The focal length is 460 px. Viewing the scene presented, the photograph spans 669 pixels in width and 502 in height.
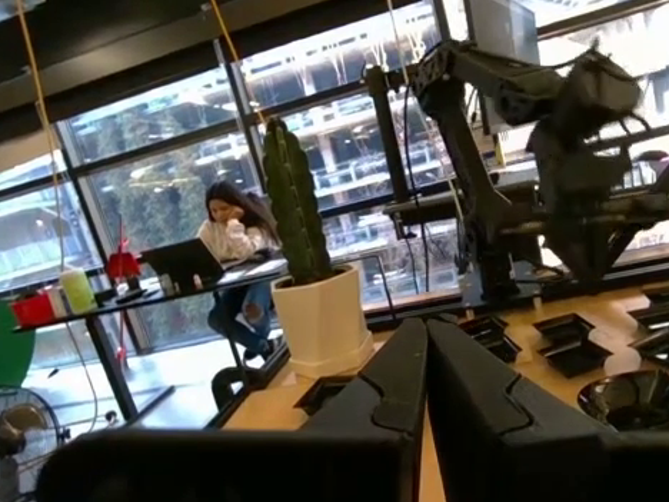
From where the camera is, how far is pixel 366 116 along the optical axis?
3.247 m

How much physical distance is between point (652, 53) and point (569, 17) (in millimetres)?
584

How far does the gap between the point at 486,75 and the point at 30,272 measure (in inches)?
162.89

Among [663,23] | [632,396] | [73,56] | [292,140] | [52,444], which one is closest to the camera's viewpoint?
[632,396]

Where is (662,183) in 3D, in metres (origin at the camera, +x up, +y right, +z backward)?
(0.105, 0.509, -0.666)

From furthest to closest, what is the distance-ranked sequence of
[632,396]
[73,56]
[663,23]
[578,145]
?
[73,56] > [663,23] > [578,145] > [632,396]

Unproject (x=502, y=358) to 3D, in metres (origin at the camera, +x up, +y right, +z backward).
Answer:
(-0.137, 0.214, -0.568)

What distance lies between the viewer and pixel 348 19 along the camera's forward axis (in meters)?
3.135

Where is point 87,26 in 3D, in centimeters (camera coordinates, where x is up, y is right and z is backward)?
(150.8, -164.5, -329.6)

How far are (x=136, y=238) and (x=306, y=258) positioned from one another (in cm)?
334.3

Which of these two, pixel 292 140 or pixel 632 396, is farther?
pixel 292 140

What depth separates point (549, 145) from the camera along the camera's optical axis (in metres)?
0.499

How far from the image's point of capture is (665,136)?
110.65 inches

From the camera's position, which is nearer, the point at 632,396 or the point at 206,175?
the point at 632,396

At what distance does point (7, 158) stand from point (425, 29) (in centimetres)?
314.5

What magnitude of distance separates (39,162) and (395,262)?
8.848 ft

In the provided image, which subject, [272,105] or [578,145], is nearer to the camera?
[578,145]

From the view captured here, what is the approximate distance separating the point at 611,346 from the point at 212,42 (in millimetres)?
3354

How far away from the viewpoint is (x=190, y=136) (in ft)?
11.438

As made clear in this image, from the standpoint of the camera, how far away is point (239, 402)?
64.1 centimetres

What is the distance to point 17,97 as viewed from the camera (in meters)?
3.496

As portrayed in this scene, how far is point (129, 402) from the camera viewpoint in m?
2.662

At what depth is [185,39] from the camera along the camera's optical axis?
3192 mm
